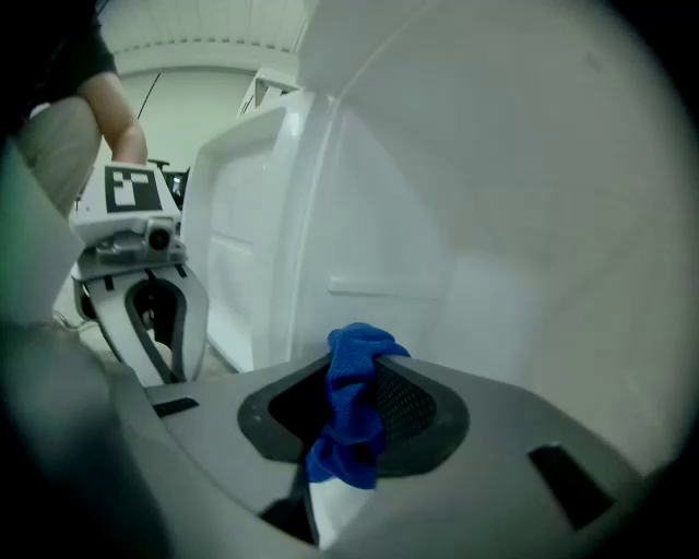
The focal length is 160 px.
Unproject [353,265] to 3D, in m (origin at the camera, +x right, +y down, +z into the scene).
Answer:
(0.002, -0.008, 0.130)

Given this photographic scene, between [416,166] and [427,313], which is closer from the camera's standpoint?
[416,166]

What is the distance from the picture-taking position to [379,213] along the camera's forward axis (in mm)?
129

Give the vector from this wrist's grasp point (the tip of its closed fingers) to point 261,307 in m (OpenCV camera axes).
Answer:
(-0.077, -0.023, 0.037)

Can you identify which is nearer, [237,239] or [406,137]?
[406,137]

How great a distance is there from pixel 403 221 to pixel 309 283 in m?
0.10

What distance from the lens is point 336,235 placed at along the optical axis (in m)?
0.12

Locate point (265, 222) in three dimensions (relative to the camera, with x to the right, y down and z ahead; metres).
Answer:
(-0.070, -0.045, 0.125)

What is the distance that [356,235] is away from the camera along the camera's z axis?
12.5cm

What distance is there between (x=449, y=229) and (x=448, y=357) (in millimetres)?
144

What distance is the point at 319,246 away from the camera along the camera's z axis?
0.382 ft

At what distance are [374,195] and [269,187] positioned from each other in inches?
3.44

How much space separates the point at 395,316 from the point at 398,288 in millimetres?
30

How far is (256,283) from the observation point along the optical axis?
14.4 centimetres

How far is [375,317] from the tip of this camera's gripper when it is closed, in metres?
0.06

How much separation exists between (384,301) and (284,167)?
146 mm

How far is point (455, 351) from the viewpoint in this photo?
6.23 inches

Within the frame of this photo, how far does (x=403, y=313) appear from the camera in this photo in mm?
166

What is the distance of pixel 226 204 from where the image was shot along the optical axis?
210 millimetres

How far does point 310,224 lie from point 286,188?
0.04 meters

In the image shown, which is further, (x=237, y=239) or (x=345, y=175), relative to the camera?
(x=237, y=239)

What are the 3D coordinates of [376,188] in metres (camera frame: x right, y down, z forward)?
(0.021, -0.070, 0.122)

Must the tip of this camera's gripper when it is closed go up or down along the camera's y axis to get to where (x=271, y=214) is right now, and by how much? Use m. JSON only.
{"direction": "up", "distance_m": 0.102}

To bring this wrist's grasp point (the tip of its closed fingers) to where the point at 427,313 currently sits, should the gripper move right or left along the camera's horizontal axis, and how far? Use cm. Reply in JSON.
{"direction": "right", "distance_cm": 9.7}

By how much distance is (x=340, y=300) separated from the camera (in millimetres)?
134
